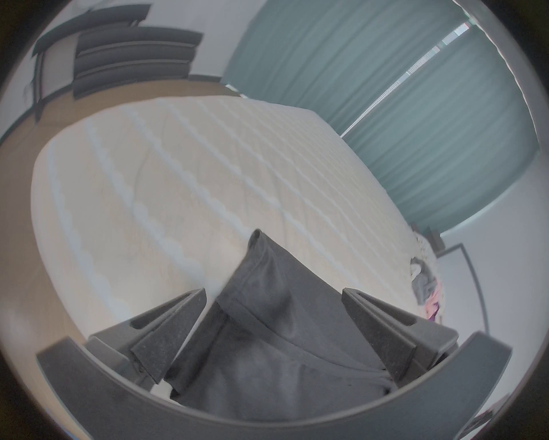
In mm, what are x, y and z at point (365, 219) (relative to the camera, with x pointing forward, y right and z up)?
(444, 304, 3)

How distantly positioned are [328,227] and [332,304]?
0.153 m

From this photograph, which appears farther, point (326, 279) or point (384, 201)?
point (384, 201)

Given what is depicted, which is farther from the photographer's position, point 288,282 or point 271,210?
point 271,210

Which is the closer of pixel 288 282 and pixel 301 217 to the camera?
pixel 288 282

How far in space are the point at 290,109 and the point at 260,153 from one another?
58.7 centimetres

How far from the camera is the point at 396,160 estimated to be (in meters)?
1.132

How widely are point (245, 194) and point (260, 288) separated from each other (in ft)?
0.439

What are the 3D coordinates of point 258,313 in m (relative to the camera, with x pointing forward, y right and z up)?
(0.134, -0.016, -0.094)

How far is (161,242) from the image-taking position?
12.7 cm

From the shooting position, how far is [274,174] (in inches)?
11.11

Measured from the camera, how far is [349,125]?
1188mm

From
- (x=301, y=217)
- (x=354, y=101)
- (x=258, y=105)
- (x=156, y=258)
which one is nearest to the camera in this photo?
(x=156, y=258)

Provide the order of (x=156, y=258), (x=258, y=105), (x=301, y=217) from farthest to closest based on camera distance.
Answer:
(x=258, y=105)
(x=301, y=217)
(x=156, y=258)

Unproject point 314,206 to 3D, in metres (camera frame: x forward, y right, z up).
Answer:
(0.304, 0.084, 0.029)

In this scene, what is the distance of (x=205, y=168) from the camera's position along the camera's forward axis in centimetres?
20.0

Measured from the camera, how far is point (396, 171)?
1.190m

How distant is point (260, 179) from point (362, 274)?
0.295m

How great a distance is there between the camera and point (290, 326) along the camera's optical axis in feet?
0.471

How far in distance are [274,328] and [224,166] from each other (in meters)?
0.231

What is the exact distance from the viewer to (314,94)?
3.804ft

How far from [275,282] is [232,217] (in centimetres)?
9.7

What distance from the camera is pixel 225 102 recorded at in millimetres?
337
